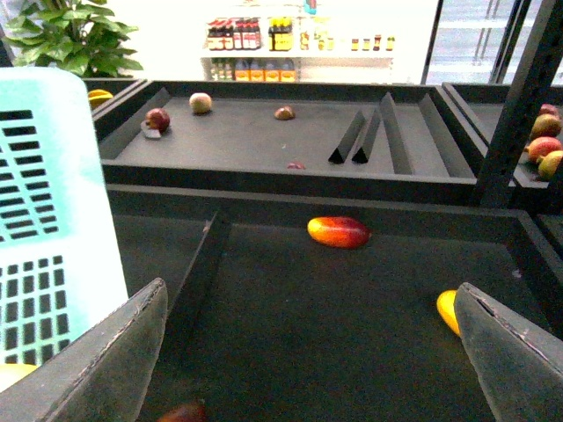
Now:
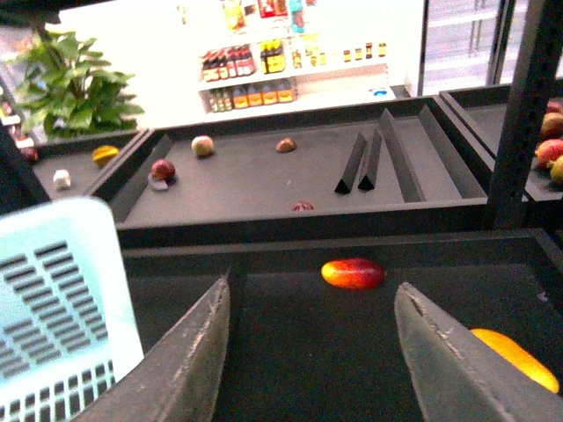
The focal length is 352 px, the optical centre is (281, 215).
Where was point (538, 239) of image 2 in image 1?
[521, 220]
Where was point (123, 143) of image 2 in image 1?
[118, 89]
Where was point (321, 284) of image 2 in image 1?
[306, 238]
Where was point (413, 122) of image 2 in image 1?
[412, 109]
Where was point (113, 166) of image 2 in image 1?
[105, 108]
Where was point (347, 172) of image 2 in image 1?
[343, 143]
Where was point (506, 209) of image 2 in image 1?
[493, 191]
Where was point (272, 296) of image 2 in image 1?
[255, 245]
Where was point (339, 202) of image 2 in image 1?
[332, 168]
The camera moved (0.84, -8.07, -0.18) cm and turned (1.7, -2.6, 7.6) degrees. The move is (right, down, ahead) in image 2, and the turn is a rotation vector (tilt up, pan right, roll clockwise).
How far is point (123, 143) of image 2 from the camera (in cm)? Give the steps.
Match in image 1: (118, 89)
Lens distortion: small
Without the rotation = (118, 89) rotated by (-1.7, 2.6, -7.6) degrees = (124, 124)
Disparity in y = 124 - 143 = -19 px
Pixels from centre = 124 - 215 = -91 px
Depth = (focal length * move down - pixels from centre * move ahead) / disparity = (352 * (-8.07) - (-91) * (-0.18)) / (-19) = (-2840.64 - 16.38) / (-19) = -2857.02 / (-19) = 150.4 cm
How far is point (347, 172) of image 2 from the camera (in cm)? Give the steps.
Match in image 1: (343, 143)
Lens distortion: small
Without the rotation = (343, 143) rotated by (-1.7, 2.6, -7.6) degrees = (350, 145)
Disparity in y = 145 - 172 = -27 px
Pixels from centre = 145 - 215 = -70 px
Depth = (focal length * move down - pixels from centre * move ahead) / disparity = (352 * (-8.07) - (-70) * (-0.18)) / (-27) = (-2840.64 - 12.6) / (-27) = -2853.24 / (-27) = 105.7 cm
